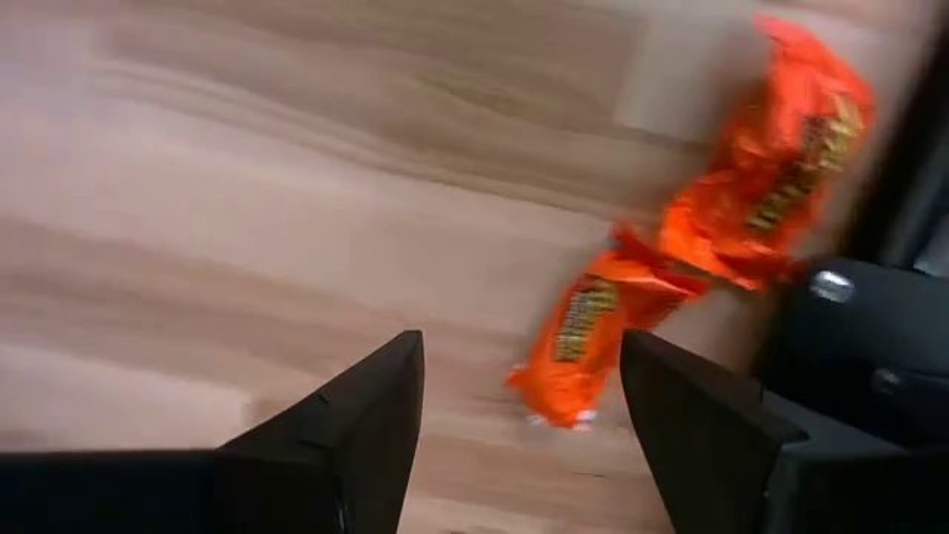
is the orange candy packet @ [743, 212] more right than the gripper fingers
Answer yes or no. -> yes
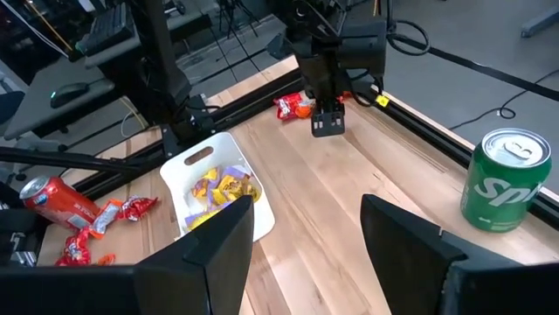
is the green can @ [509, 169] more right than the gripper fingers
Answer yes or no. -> yes
